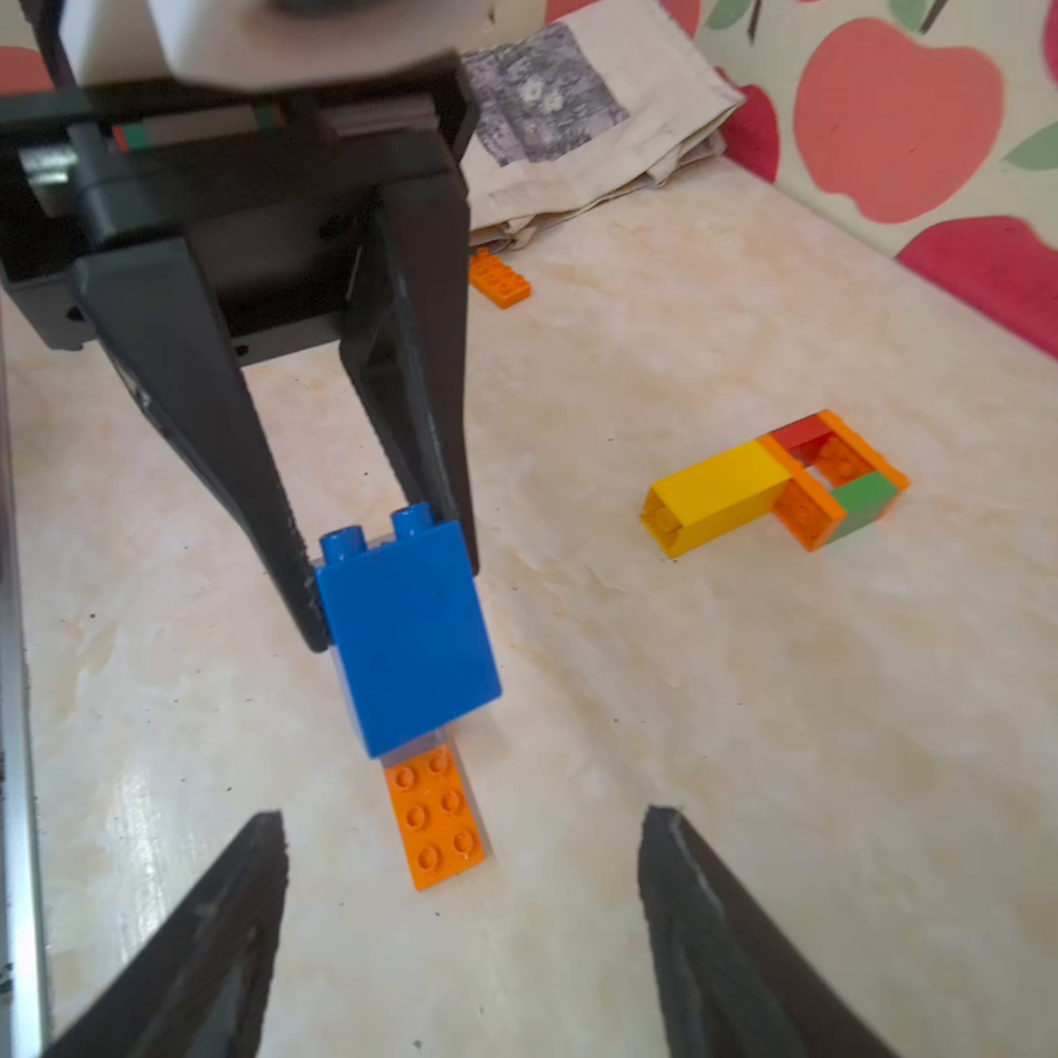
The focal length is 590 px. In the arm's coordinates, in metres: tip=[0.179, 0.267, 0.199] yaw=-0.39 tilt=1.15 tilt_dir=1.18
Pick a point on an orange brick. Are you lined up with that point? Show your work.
Orange brick: pixel (428, 791)
Spot straight below the gripper: (460, 957)
Gap right in the image ≈ -0.015 m
Gap up in the image ≈ 0.058 m
Image right, in the arm's axes = (cos(yaw), sin(yaw)) = (cos(-0.39), sin(-0.39)) = (0.925, -0.380)
Image up, in the arm's axes = (-sin(yaw), cos(yaw)) = (0.380, 0.925)
Move = gap right * image right + gap up * image up = -0.015 * (0.925, -0.380) + 0.058 * (0.380, 0.925) = (0.008, 0.059) m
Goal = tip + move = (0.179, 0.267) + (0.008, 0.059) = (0.187, 0.326) m
Distance to move = sqrt(0.008^2 + 0.059^2) = 0.060 m
Lined up (within 0.02 m)? 0.060 >= 0.02, so no
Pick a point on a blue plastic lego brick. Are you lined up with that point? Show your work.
Blue plastic lego brick: pixel (404, 614)
Spot straight below the gripper: (460, 957)
Gap right in the image ≈ -0.011 m
Gap up in the image ≈ 0.041 m
Image right, in the arm's axes = (cos(yaw), sin(yaw)) = (cos(-0.39), sin(-0.39)) = (0.925, -0.380)
Image up, in the arm's axes = (-sin(yaw), cos(yaw)) = (0.380, 0.925)
Move = gap right * image right + gap up * image up = -0.011 * (0.925, -0.380) + 0.041 * (0.380, 0.925) = (0.005, 0.042) m
Goal = tip + move = (0.179, 0.267) + (0.005, 0.042) = (0.184, 0.309) m
Distance to move = sqrt(0.005^2 + 0.042^2) = 0.042 m
Lined up (within 0.02 m)? 0.042 >= 0.02, so no
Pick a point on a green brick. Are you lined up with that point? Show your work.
Green brick: pixel (868, 494)
Spot straight below the gripper: (460, 957)
Gap right in the image ≈ 0.233 m
Gap up in the image ≈ 0.204 m
Image right, in the arm's axes = (cos(yaw), sin(yaw)) = (cos(-0.39), sin(-0.39)) = (0.925, -0.380)
Image up, in the arm's axes = (-sin(yaw), cos(yaw)) = (0.380, 0.925)
Move = gap right * image right + gap up * image up = 0.233 * (0.925, -0.380) + 0.204 * (0.380, 0.925) = (0.293, 0.100) m
Goal = tip + move = (0.179, 0.267) + (0.293, 0.100) = (0.472, 0.367) m
Distance to move = sqrt(0.293^2 + 0.100^2) = 0.310 m
Lined up (within 0.02 m)? 0.310 >= 0.02, so no
